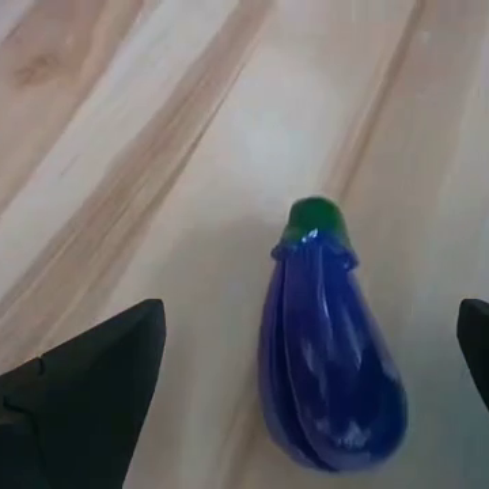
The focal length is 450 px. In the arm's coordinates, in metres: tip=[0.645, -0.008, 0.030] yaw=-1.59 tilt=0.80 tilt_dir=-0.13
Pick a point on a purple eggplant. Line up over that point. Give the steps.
Purple eggplant: at (329, 347)
Where the gripper would land: (326, 318)
Offset right in the image ≈ 0.000 m
Offset up in the image ≈ -0.008 m
Image right, in the arm's axes = (cos(yaw), sin(yaw)) = (cos(-1.59), sin(-1.59)) = (-0.019, -1.000)
Image up, in the arm's axes = (-sin(yaw), cos(yaw)) = (1.000, -0.019)
Move = offset right · image right + offset up · image up = 0.000 · (-0.019, -1.000) + (-0.008) · (1.000, -0.019) = (-0.008, 0.000) m
New position = tip + move = (0.645, -0.008) + (-0.008, 0.000) = (0.637, -0.008) m
Distance to move = √((-0.008)² + 0.000²) = 0.008 m
Lined up to begin with (within 0.02 m)? 0.008 < 0.02, so yes
